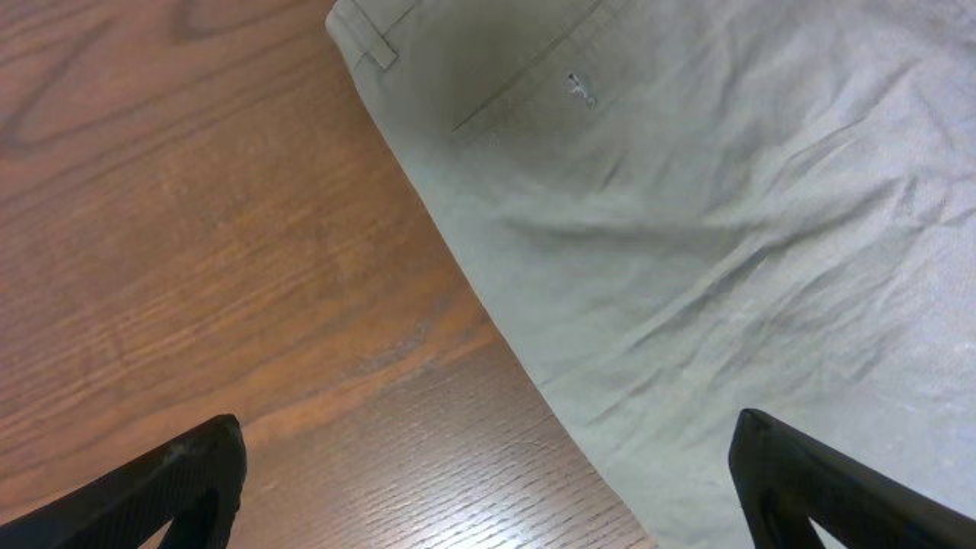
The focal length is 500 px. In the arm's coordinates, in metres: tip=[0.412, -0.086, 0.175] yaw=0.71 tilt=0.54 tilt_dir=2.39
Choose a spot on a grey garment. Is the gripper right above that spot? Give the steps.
Grey garment: pixel (690, 160)
Going straight down, the gripper lands at: (505, 370)
Gap right in the picture ≈ 0.094 m
Gap up in the picture ≈ 0.109 m
Picture right, in the arm's axes = (cos(yaw), sin(yaw)) = (cos(0.71), sin(0.71)) = (0.758, 0.652)
Picture up, in the arm's axes = (-sin(yaw), cos(yaw)) = (-0.652, 0.758)
Move = gap right × picture right + gap up × picture up = 0.094 × (0.758, 0.652) + 0.109 × (-0.652, 0.758) = (0.000, 0.144) m
New position = tip + move = (0.412, -0.086) + (0.000, 0.144) = (0.412, 0.058) m
Length of the move = √(0.000² + 0.144²) = 0.144 m
Lined up (within 0.02 m)? 0.144 ≥ 0.02, so no
